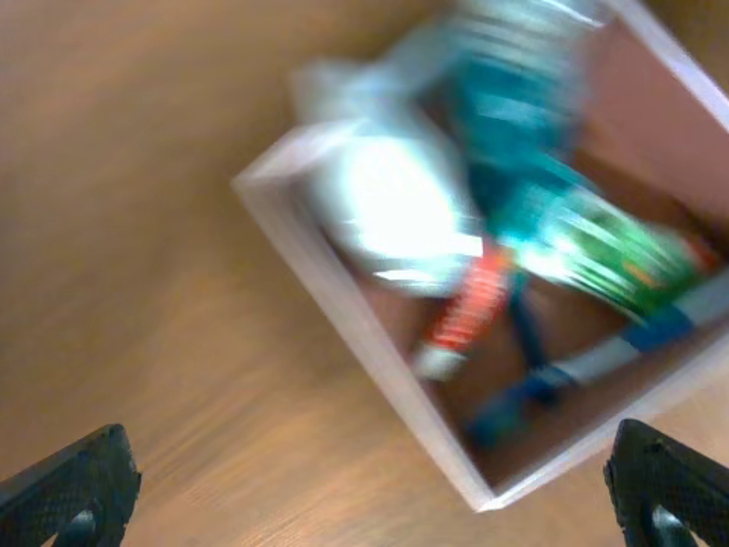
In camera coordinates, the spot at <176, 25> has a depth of 374 mm.
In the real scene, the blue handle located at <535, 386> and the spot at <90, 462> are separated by 271 mm, point to point.
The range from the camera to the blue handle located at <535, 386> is 303 mm.
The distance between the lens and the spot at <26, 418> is 366 mm.
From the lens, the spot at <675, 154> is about 271 mm away.
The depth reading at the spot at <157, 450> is 345 mm.
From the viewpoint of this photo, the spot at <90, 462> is 82 mm away.
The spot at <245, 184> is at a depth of 352 mm.
